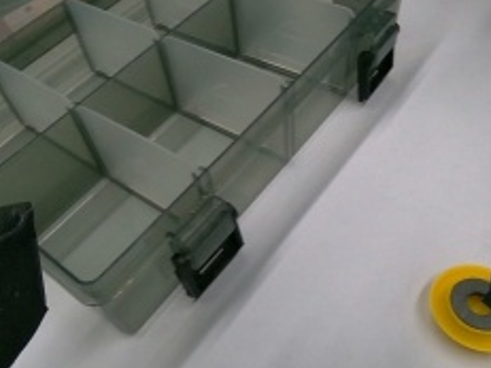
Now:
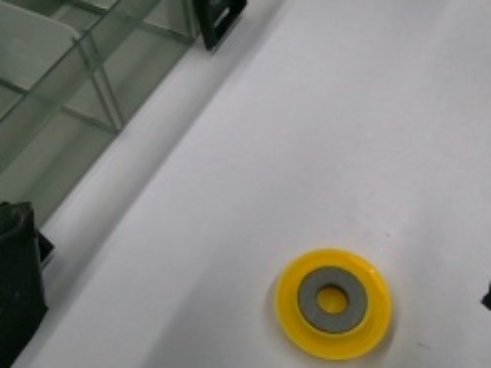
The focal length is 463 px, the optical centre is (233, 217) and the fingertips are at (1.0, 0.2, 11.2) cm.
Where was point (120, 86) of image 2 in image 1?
[296, 126]
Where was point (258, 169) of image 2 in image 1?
[406, 198]
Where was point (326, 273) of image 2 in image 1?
[474, 283]
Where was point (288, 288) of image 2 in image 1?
[440, 291]
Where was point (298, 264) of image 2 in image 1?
[450, 274]
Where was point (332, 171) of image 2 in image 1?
[471, 205]
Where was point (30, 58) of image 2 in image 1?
[227, 98]
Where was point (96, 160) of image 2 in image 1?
[270, 181]
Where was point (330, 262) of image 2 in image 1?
[478, 275]
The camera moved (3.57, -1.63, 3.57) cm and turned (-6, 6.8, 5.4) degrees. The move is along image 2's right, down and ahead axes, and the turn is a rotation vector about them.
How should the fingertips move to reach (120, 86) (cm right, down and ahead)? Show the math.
Same point in image 1: (296, 126)
Lens distortion: small
With the camera's turn undone = (296, 126) rotated by (6, -6.8, -5.4) degrees = (230, 72)
Shift in x = 230 - 120 = 110 px
Pixels from centre = 230 - 233 = -3 px
Depth = (focal length * move right - pixels from centre * move ahead) / shift = (463 * 3.57 - (-3) * 3.57) / 110 = (1652.91 - (-10.71)) / 110 = 1663.62 / 110 = 15.1 cm
Right of the camera = (x - centre x) * depth / focal length = (120 - 233) * 15.1 / 463 = -3.7 cm
Down from the camera = (y - centre y) * depth / focal length = (86 - 217) * 15.1 / 463 = -4.3 cm
From the fingertips = (right, down, depth) - fingertips = (-3.7, -4.3, 15.1) - (1.0, 0.2, 11.2) = (-4.7, -4.5, 3.9) cm
Would the fingertips close on that exact spot? no
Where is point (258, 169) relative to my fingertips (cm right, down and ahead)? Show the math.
Same point in image 1: (406, 198)
Lens distortion: small
With the camera's turn undone = (406, 198) rotated by (6, -6.8, -5.4) degrees = (343, 137)
Shift in x = 343 - 258 = 85 px
Pixels from centre = 343 - 233 = 110 px
Depth = (focal length * move right - pixels from centre * move ahead) / shift = (463 * 3.57 - 110 * 3.57) / 85 = (1652.91 - 392.7) / 85 = 1260.21 / 85 = 14.8 cm
Right of the camera = (x - centre x) * depth / focal length = (258 - 233) * 14.8 / 463 = 0.8 cm
Down from the camera = (y - centre y) * depth / focal length = (169 - 217) * 14.8 / 463 = -1.5 cm
From the fingertips = (right, down, depth) - fingertips = (0.8, -1.5, 14.8) - (1.0, 0.2, 11.2) = (-0.2, -1.7, 3.6) cm
Would the fingertips close on that exact spot? no
